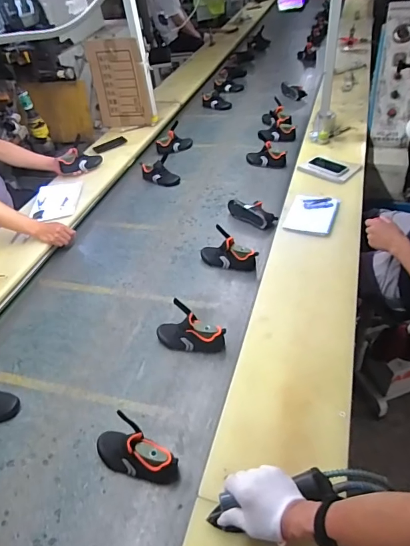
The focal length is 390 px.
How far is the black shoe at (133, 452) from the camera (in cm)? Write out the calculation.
Edge pixels: (105, 431), (170, 484)
Physical size across the view ≈ 17.6 cm
Size in pixels = √((170 - 105)² + (484 - 431)²) = 84 px
Depth = focal length · physical size / size in pixels = 390 · 17.6 / 84 = 81.7 cm
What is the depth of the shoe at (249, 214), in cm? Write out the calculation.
Edge pixels: (228, 201), (275, 222)
Physical size across the view ≈ 19.6 cm
Size in pixels = √((275 - 228)² + (222 - 201)²) = 51 px
Depth = focal length · physical size / size in pixels = 390 · 19.6 / 51 = 149.9 cm
